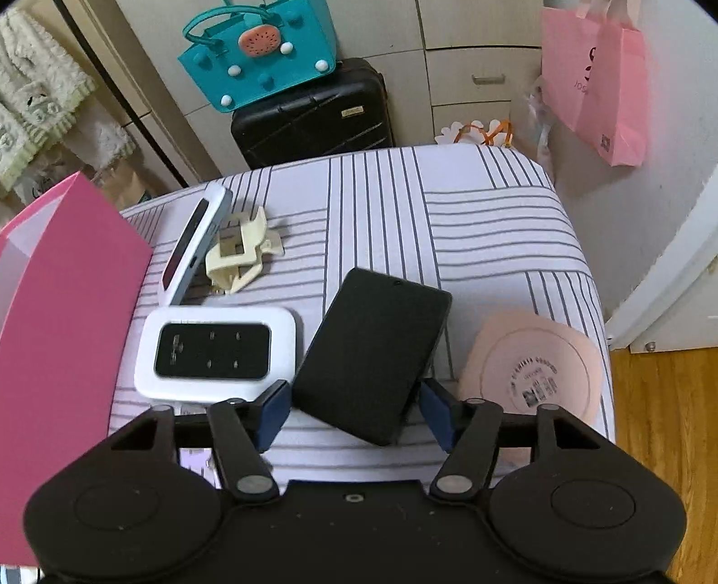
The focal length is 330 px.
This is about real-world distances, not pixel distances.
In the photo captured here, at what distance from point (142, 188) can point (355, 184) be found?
1.058 m

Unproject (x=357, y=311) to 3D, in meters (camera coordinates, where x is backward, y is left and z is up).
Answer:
(-0.174, 0.001, -0.010)

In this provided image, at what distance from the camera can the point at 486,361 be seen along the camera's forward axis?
0.454 ft

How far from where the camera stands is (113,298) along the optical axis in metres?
0.216

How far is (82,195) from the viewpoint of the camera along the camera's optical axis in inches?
7.17

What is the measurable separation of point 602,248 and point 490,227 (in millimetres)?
642

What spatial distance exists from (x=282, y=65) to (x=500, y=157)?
0.574 metres

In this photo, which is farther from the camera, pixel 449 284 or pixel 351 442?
pixel 449 284

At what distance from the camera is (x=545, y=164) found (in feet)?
2.617

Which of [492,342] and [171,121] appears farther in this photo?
[171,121]

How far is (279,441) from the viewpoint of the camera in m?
0.164

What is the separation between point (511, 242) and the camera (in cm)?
20.1

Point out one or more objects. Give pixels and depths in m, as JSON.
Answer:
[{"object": "white pocket router", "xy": [218, 353], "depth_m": 0.173}, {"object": "striped table", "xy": [449, 214], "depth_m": 0.220}, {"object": "black suitcase", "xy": [313, 117], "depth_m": 0.653}, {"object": "pink round disc", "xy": [535, 360], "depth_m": 0.133}, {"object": "black rectangular case", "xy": [374, 355], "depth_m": 0.161}, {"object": "white phone", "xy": [195, 239], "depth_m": 0.200}]

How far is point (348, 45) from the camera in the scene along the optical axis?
2.259 feet

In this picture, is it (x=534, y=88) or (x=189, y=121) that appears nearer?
(x=534, y=88)

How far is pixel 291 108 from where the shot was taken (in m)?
0.632

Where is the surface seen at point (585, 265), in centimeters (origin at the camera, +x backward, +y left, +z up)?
(-18.9, -15.1, 2.0)

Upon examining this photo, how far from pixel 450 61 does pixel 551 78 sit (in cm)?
29.8
